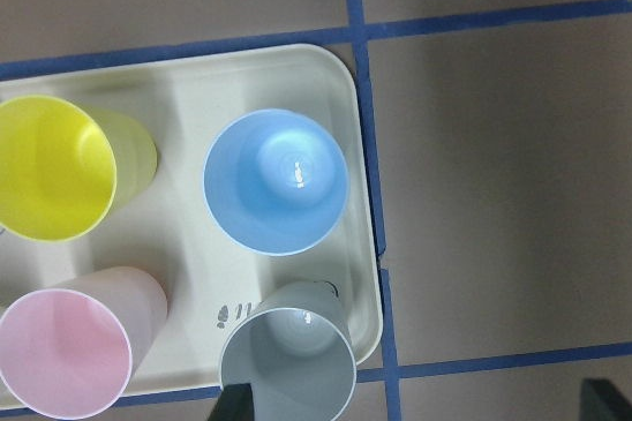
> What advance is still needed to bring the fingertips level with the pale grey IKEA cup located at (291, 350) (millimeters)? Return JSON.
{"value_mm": 210}
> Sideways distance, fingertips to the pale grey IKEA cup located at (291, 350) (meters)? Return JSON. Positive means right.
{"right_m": -0.071}
